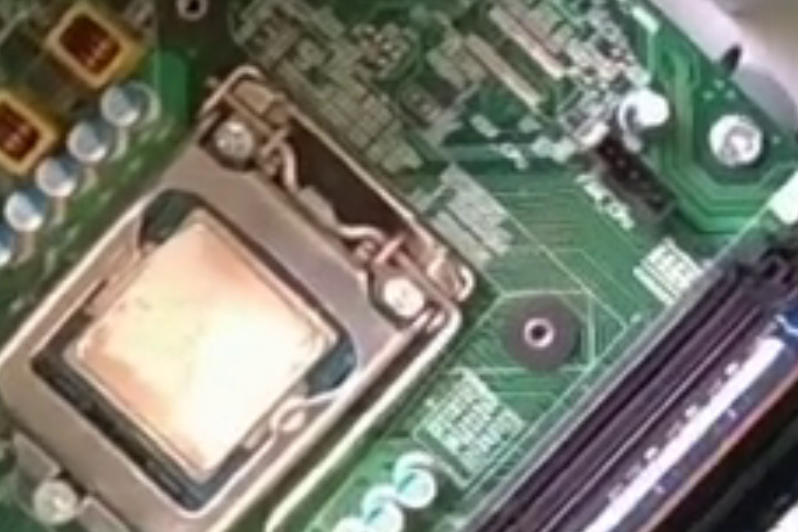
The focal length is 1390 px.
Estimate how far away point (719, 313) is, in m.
0.215
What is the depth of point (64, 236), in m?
0.216
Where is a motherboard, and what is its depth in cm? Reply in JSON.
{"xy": [110, 274], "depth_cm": 21.5}
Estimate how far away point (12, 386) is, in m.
0.217
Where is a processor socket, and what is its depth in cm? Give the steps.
Location: (267, 299)
Endpoints: (86, 492), (369, 177)
Span in pixels = sqrt((369 - 86)^2 + (492 - 177)^2) = 423 px
Real span: about 6.7 cm
Distance from the camera = focal length * real span / span in pixels = 1390 * 6.7 / 423 = 22.0 cm
